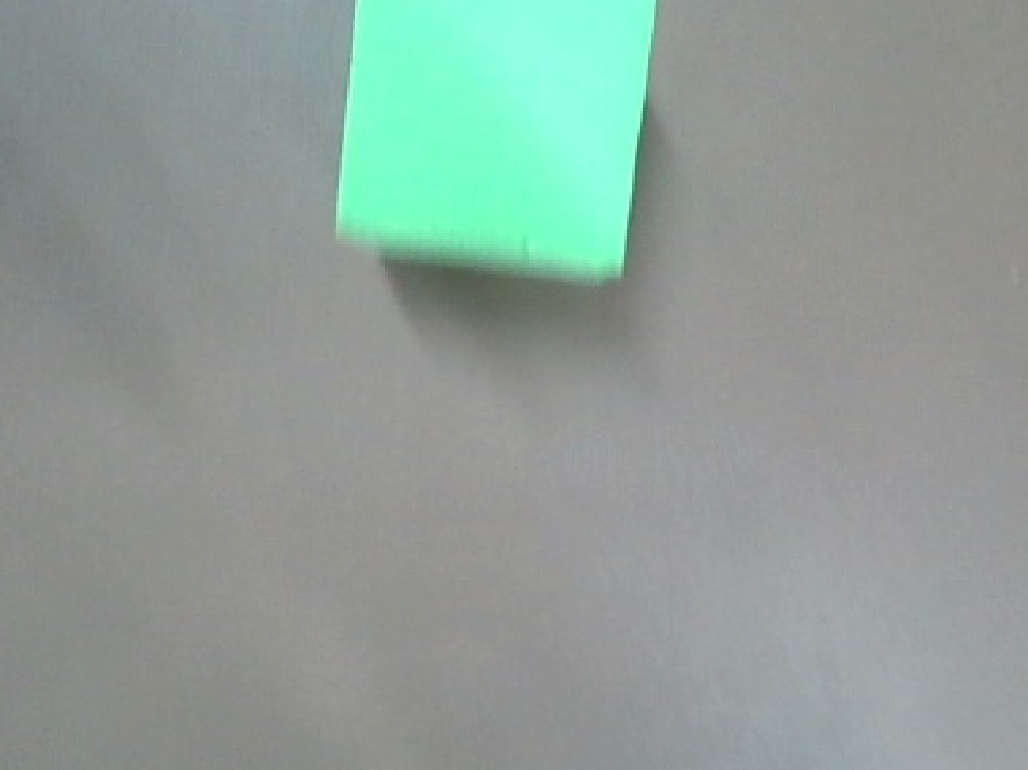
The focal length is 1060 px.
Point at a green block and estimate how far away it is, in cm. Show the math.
Location: (503, 52)
Edges: (350, 81), (641, 118)
Size in the image = √((641 − 350)² + (118 − 81)²) = 293 px
Actual size ≈ 5.9 cm
Distance = focal length × actual size ÷ size in the image = 1060 × 5.9 ÷ 293 = 21.3 cm
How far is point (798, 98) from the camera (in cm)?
28.3
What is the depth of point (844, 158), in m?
0.287
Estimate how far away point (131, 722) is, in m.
0.287
